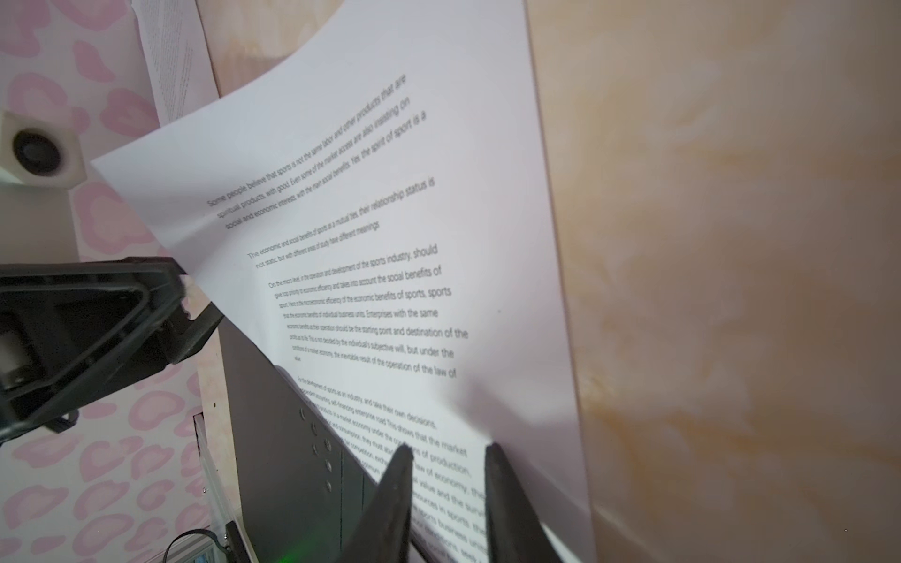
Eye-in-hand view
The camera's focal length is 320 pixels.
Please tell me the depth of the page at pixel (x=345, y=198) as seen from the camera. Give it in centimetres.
around 12.4 cm
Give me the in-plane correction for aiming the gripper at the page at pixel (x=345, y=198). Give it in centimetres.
3.9 cm to the left, 6.0 cm up
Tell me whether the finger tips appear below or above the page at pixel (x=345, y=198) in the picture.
below
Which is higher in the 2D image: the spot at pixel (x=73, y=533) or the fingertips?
the fingertips
